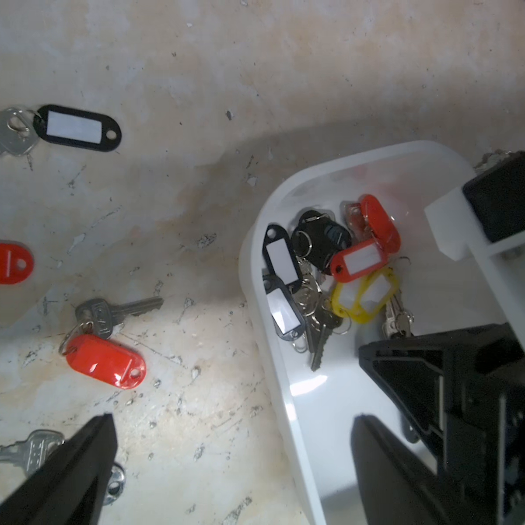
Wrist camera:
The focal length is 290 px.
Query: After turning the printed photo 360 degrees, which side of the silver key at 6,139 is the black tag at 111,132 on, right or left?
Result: Right
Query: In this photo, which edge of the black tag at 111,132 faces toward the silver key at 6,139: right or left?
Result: Left
